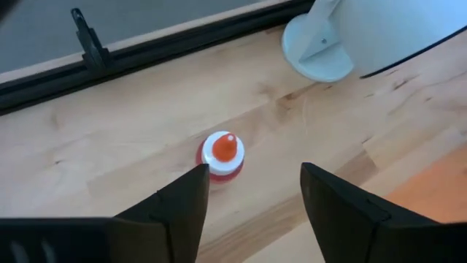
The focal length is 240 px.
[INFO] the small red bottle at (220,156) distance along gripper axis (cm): 4.3
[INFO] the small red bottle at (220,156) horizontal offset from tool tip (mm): left by 20
